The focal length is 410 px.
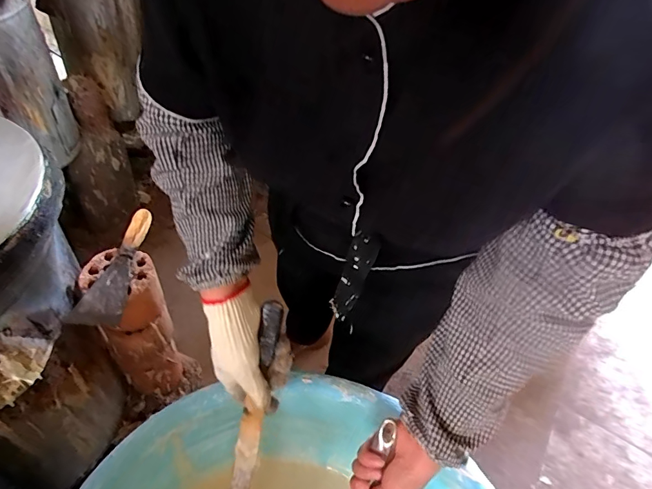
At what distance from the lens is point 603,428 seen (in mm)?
1322

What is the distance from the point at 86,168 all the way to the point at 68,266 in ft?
3.224

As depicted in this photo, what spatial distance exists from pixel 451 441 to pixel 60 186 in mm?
508

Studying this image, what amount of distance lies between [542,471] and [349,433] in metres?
0.870

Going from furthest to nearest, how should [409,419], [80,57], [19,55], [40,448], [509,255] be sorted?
1. [80,57]
2. [19,55]
3. [40,448]
4. [409,419]
5. [509,255]

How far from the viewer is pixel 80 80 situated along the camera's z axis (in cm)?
127.9

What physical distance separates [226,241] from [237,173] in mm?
72

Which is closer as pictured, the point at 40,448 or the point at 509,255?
the point at 509,255

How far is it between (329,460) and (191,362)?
13.84 inches

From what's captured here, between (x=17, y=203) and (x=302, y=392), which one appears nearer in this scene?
(x=17, y=203)

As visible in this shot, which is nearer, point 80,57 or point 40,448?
point 40,448

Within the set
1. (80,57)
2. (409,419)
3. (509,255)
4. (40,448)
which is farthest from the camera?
(80,57)

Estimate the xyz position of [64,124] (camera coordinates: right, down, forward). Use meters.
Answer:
(-0.801, -0.367, 1.191)

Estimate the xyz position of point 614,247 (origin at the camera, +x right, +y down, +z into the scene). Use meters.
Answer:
(0.198, 0.002, 0.309)

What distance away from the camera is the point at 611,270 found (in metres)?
0.310

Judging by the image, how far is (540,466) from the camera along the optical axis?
1.200 m

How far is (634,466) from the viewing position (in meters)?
1.257

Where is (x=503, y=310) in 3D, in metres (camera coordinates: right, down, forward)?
(0.159, 0.060, 0.392)

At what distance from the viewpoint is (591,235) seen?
30.7cm

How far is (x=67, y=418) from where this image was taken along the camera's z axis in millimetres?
557

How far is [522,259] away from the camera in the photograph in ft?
1.188

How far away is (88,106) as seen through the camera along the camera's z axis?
1.299m

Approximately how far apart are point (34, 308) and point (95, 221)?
117.3 centimetres
